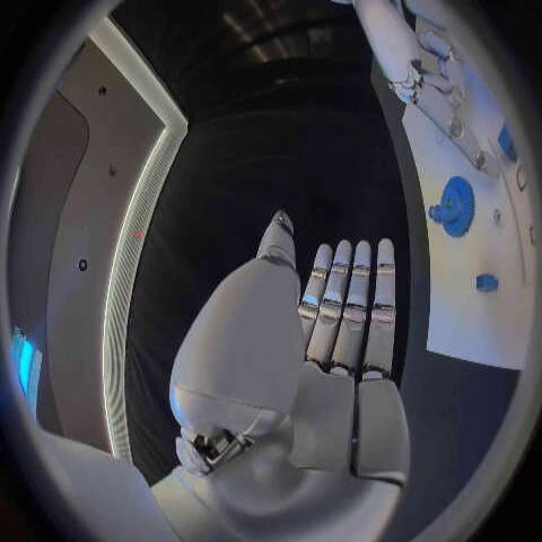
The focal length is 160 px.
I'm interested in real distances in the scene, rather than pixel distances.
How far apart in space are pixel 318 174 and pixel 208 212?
60.6 cm

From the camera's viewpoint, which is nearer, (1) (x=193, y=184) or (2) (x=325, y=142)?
(2) (x=325, y=142)

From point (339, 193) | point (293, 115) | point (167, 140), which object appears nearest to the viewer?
point (339, 193)

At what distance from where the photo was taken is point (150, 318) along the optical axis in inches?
29.51

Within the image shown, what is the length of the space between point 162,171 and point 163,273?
82.8 cm

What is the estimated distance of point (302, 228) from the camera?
2.031 ft

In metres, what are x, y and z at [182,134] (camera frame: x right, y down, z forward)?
(-0.937, -1.127, 1.183)

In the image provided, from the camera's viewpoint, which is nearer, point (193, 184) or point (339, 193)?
point (339, 193)

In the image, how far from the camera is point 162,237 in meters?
0.877

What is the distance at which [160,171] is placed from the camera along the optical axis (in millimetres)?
1034

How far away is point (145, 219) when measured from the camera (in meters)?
0.938

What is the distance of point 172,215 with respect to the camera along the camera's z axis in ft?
2.958

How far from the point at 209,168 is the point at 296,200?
66.2 centimetres

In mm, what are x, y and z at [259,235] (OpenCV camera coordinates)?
(-63, -127, 672)

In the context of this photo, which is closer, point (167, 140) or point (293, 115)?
point (293, 115)

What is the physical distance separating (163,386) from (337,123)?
157.0 cm

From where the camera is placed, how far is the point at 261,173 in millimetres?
761

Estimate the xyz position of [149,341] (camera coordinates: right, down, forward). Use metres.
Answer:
(-0.751, 0.342, 0.718)

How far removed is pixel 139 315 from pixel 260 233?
932mm

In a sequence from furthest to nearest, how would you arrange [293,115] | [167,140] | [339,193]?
[167,140] > [293,115] > [339,193]

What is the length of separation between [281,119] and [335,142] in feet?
1.393

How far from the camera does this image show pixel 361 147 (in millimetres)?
609

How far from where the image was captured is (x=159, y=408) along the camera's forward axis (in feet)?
2.003
